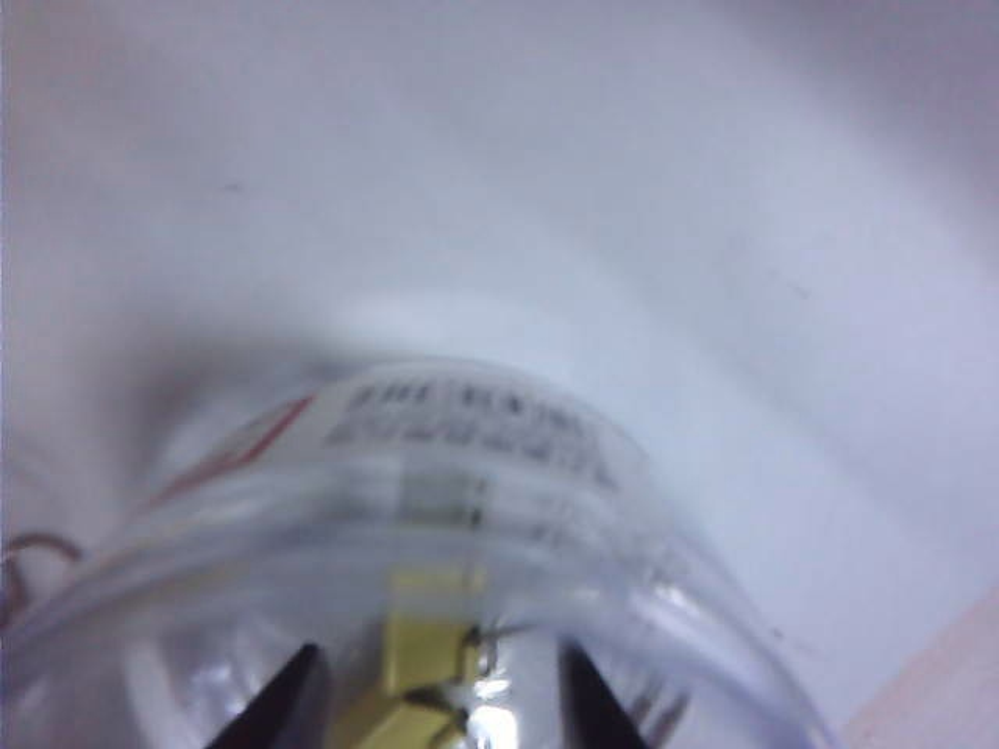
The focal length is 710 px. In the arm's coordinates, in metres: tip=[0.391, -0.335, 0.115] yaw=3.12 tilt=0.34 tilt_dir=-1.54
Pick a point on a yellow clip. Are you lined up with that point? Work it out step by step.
Yellow clip: pixel (431, 656)
Spot straight below the gripper: (462, 570)
Gap right in the picture ~ -0.006 m
Gap up in the picture ~ -0.015 m
Picture right, in the arm's axes = (cos(yaw), sin(yaw)) = (cos(3.12), sin(3.12)) = (-1.000, 0.022)
Picture up, in the arm's axes = (-sin(yaw), cos(yaw)) = (-0.022, -1.000)
Move = gap right * picture right + gap up * picture up = -0.006 * (-1.000, 0.022) + (-0.015) * (-0.022, -1.000) = (0.006, 0.015) m
Target = tip + move = (0.391, -0.335) + (0.006, 0.015) = (0.397, -0.320) m
Distance to move = sqrt(0.006**2 + 0.015**2) = 0.016 m
Lined up (within 0.02 m)? 0.016 < 0.02, so yes
